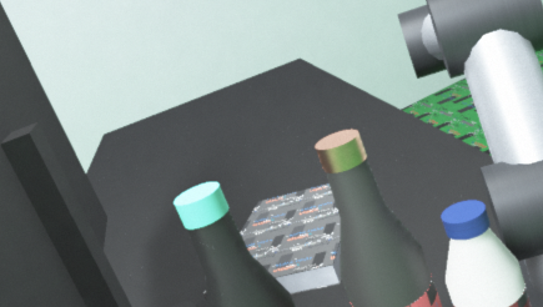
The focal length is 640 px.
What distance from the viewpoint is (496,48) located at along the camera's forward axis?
50.1 centimetres

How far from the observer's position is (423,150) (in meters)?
0.98

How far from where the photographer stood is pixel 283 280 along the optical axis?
2.386 feet

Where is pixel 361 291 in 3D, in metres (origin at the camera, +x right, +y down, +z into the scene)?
(0.059, 0.091, 0.422)

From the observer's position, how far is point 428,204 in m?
0.80

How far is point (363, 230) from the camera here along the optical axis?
1.362 feet

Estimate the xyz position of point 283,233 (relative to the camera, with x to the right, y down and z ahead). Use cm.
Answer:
(1.7, 10.2, 82.5)

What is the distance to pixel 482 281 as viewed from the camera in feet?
1.34

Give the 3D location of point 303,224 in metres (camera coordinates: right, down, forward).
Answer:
(0.042, 0.091, 0.830)

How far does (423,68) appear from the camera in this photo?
715 mm

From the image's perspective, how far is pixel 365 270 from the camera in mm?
417

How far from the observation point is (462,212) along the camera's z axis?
41.6 cm
